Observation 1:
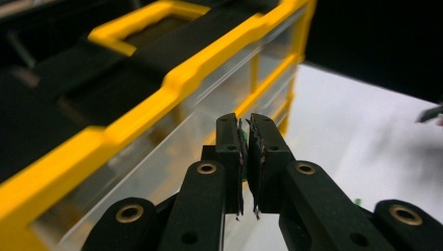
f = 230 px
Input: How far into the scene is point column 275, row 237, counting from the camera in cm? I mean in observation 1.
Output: 37.3
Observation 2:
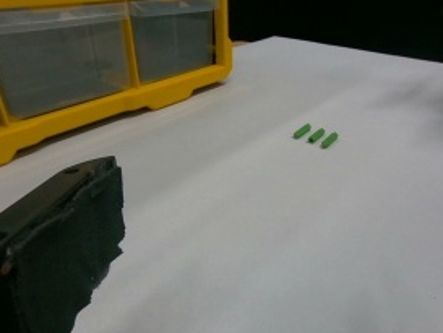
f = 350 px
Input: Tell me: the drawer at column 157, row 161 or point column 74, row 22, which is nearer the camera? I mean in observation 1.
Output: drawer at column 157, row 161
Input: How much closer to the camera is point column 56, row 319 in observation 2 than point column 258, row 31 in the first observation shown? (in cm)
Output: 15.8
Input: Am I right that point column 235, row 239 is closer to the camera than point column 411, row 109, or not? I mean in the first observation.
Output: yep
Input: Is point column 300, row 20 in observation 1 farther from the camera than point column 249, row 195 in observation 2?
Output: yep
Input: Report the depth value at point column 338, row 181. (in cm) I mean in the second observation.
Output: 25.5
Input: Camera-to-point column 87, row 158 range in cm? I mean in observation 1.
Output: 12.7
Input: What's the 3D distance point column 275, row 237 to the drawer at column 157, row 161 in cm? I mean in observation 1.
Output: 29.5
